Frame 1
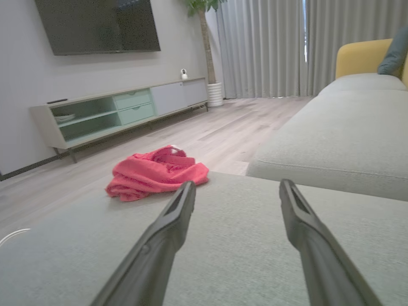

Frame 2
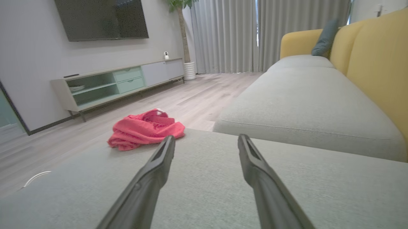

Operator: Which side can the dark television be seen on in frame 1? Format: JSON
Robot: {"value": "left"}
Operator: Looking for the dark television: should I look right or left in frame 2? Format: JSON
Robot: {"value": "left"}
